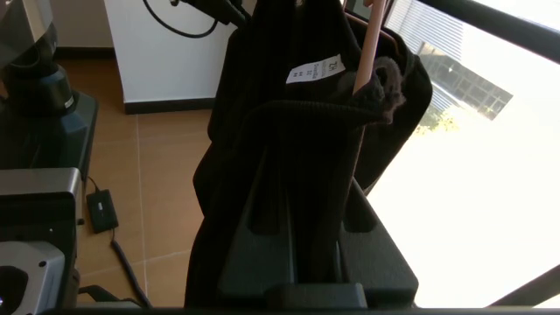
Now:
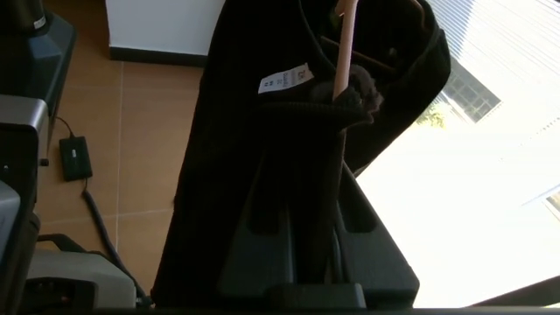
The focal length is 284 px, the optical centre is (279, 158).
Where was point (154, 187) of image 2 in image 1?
[176, 229]
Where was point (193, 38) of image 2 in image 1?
[201, 82]
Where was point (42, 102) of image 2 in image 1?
[76, 170]
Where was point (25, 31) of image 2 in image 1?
[58, 112]
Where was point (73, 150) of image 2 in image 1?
[99, 203]
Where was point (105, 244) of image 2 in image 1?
[135, 291]
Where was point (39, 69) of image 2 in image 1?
[70, 141]
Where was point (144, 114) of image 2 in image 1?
[161, 160]
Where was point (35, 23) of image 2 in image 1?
[65, 103]
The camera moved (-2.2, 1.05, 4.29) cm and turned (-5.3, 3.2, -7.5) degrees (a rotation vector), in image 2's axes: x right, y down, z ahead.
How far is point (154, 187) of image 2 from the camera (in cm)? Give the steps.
Same point in image 1: (176, 229)
Lens distortion: small
With the camera's turn undone = (176, 229) rotated by (5.3, -3.2, 7.5) degrees = (153, 188)
Shift in x = 153 - 154 = -1 px, too small to triangulate
Depth ≈ 124.9 cm
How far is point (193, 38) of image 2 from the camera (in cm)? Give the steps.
Same point in image 1: (201, 82)
Lens distortion: small
With the camera's turn undone = (201, 82) rotated by (5.3, -3.2, 7.5) degrees = (194, 40)
Shift in y = 40 - 38 = 2 px, too small to triangulate
Depth ≈ 177.6 cm
